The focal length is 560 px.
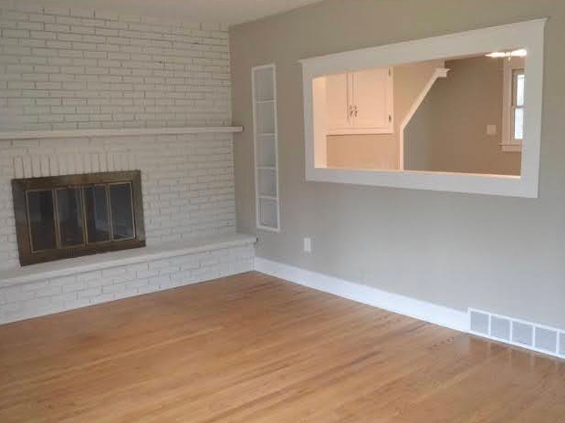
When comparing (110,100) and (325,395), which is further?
(110,100)

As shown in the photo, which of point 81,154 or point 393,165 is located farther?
point 393,165

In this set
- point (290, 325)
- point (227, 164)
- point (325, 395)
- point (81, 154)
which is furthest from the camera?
point (227, 164)

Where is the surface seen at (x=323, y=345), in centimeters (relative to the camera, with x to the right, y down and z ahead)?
(27, 88, 368)

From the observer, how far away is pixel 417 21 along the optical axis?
3.85 metres

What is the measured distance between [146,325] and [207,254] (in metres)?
1.26

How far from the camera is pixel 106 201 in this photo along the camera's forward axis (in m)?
5.03

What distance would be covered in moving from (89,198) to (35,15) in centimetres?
153

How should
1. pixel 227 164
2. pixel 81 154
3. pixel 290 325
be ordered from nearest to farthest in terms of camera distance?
pixel 290 325 → pixel 81 154 → pixel 227 164

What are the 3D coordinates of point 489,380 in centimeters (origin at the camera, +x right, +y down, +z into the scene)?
(115, 94, 311)

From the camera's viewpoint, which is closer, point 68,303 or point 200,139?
point 68,303

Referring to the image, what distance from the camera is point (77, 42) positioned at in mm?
4749

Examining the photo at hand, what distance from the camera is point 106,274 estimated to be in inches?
186

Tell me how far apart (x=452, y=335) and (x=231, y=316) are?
1621 millimetres

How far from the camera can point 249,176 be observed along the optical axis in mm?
5624

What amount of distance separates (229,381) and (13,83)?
297 cm

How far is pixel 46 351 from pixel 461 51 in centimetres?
332

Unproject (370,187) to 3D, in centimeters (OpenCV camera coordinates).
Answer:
(69, -19, 440)

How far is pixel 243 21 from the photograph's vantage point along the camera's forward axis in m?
5.29

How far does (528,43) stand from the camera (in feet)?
10.6

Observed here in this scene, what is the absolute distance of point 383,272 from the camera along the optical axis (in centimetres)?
439

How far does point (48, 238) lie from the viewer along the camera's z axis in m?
4.73

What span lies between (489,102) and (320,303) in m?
3.32
